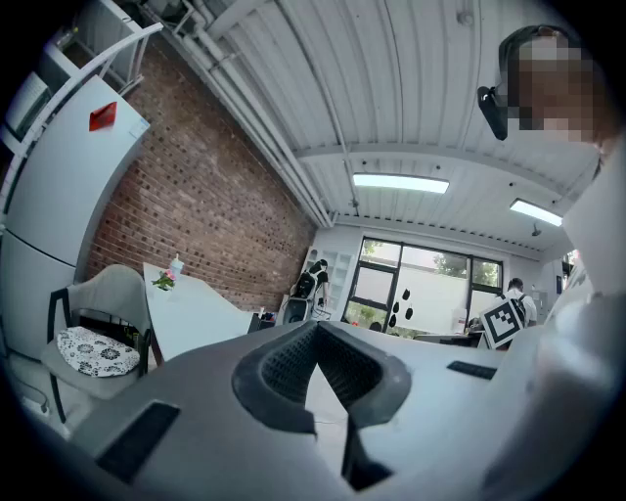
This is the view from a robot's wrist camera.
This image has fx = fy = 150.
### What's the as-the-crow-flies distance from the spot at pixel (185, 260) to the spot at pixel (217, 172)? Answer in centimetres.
100.7 centimetres.

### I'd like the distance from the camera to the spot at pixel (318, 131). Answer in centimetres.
166.8 centimetres.

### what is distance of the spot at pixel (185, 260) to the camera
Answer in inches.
48.3 inches.

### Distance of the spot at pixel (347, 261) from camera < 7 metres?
Yes.

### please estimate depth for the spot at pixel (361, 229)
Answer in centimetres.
335.5 centimetres.

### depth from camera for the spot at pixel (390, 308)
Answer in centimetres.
282.0 centimetres.

